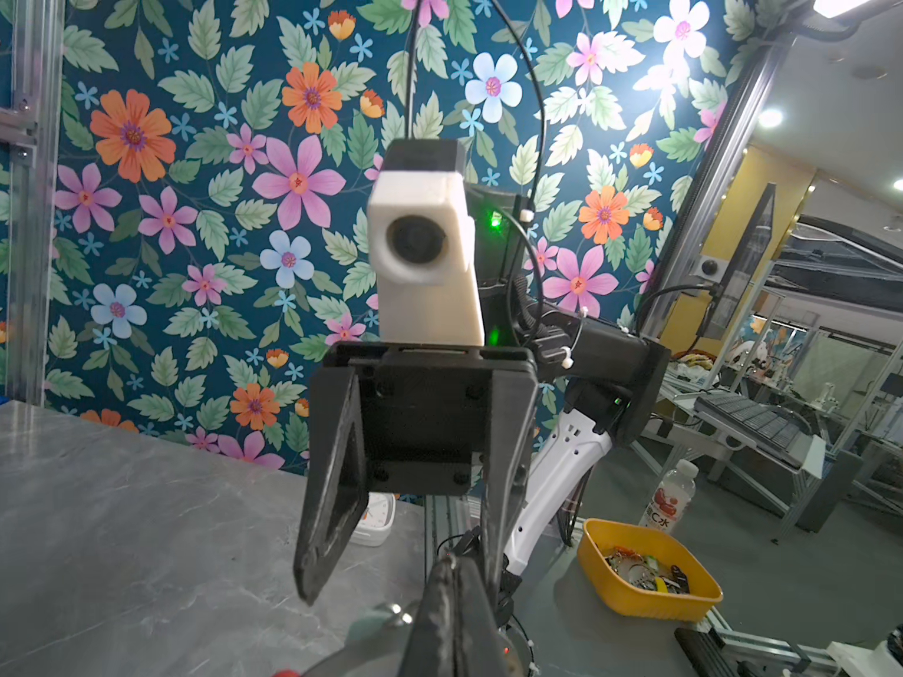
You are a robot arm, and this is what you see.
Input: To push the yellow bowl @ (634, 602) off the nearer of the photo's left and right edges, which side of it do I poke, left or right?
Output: left
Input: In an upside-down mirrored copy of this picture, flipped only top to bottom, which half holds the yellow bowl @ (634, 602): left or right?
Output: right
